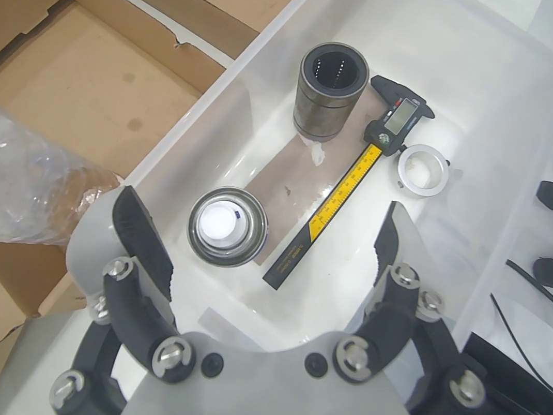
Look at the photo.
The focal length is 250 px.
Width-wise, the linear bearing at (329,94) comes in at 4.7 centimeters.
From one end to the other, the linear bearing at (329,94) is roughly 8.3 centimeters.
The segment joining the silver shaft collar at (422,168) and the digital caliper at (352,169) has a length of 7.2 centimeters.
